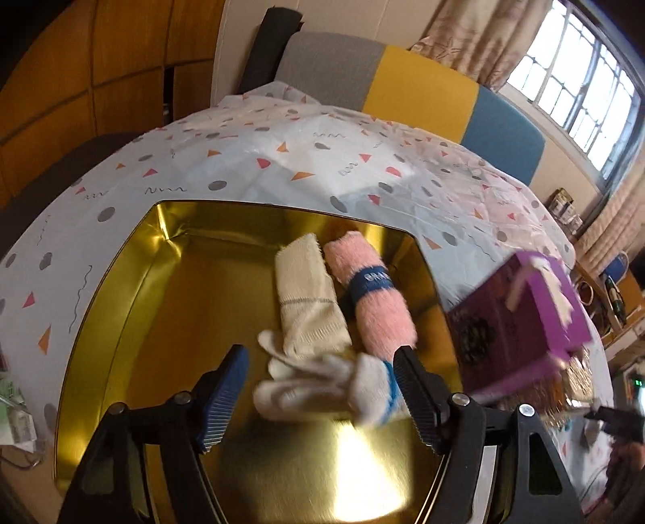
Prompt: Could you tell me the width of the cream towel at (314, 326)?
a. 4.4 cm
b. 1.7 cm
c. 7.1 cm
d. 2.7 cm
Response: a

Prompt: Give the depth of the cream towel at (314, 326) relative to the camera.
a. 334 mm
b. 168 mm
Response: b

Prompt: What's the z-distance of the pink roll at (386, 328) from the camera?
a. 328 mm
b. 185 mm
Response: b

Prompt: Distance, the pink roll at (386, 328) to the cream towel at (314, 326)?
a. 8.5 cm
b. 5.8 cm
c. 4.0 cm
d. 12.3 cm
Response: b

